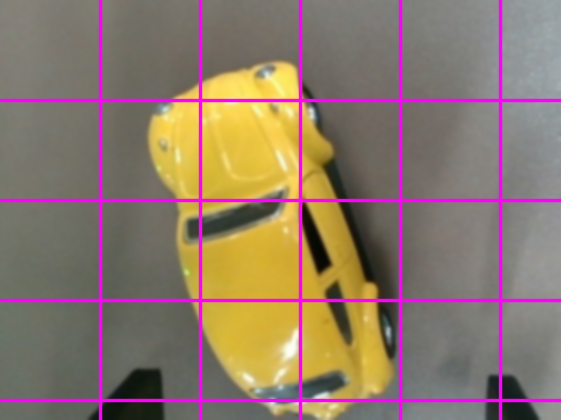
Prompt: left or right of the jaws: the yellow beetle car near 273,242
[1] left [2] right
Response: 1

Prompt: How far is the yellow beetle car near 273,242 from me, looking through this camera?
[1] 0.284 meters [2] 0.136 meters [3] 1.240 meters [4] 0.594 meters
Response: 2

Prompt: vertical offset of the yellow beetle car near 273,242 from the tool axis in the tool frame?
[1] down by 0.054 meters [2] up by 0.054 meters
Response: 2

